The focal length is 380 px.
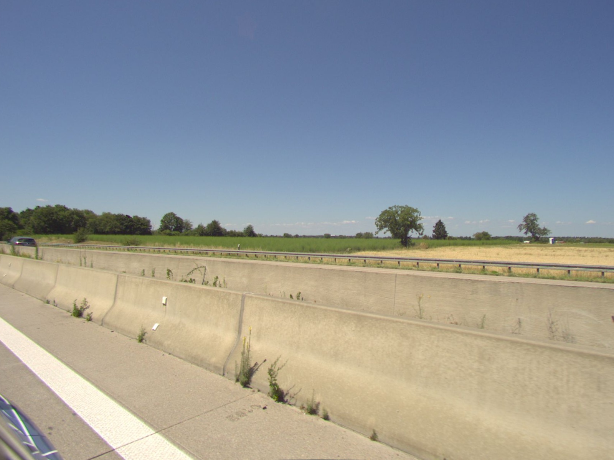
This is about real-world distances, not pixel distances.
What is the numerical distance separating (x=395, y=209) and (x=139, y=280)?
63873 millimetres

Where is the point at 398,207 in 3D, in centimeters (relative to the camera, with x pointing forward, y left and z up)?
(7028, -1699, 405)

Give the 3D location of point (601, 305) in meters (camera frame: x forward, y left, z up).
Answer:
(3.73, -2.96, -0.74)

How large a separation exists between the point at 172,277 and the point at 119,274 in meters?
3.14

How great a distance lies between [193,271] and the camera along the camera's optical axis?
29.2 ft

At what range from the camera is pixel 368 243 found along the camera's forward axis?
6062 centimetres

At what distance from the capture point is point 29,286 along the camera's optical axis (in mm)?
10154

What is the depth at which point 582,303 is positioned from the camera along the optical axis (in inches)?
151

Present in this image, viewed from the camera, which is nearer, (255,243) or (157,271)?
(157,271)

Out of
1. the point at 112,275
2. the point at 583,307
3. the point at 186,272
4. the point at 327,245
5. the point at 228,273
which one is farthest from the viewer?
the point at 327,245

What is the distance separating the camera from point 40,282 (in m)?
9.79

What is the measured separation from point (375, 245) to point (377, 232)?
11857 millimetres

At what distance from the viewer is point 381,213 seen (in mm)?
69801

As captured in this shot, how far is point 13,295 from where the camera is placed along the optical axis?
9982 millimetres

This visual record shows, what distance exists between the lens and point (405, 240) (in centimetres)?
7015

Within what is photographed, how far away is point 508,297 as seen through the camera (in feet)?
14.2

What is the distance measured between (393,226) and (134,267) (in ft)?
200

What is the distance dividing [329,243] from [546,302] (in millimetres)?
57052

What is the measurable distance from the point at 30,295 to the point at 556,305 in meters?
10.9

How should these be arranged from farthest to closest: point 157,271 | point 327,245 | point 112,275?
point 327,245 > point 112,275 > point 157,271

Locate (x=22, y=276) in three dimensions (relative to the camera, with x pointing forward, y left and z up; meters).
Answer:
(11.11, 7.98, -1.29)

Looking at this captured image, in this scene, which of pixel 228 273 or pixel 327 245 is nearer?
pixel 228 273

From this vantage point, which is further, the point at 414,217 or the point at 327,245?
the point at 414,217
